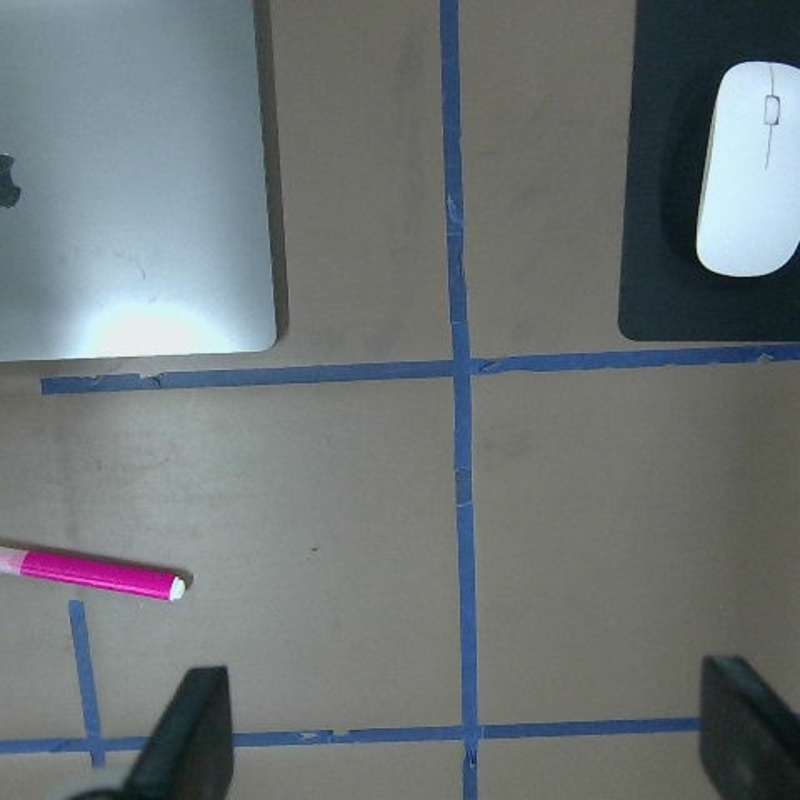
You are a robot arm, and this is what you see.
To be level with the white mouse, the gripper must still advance 272 mm.
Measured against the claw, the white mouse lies right.
